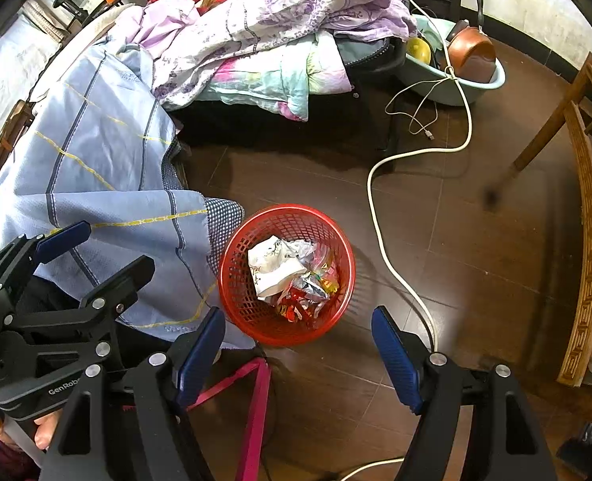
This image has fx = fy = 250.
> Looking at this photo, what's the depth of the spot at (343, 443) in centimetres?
I'd say 40.7 cm.
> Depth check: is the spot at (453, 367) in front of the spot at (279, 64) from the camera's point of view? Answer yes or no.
Yes.
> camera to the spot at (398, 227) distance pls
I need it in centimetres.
Approximately 49.2 cm.
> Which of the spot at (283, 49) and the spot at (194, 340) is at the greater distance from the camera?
The spot at (283, 49) lies farther out.
